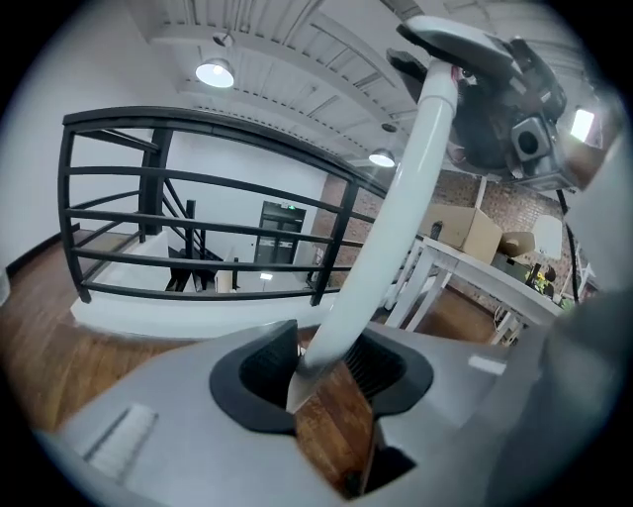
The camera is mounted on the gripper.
**Would you say the point at (x=244, y=131) is behind the point at (x=248, y=160), depth-wise, from the camera's view? Yes or no?**
no

**Would you say the point at (x=329, y=209) is behind the point at (x=289, y=318), depth-wise, from the camera's view? Yes or no?**
no

**Would you say the point at (x=328, y=122) is behind the point at (x=294, y=235), depth-wise, from the camera's view? Yes or no?**
yes

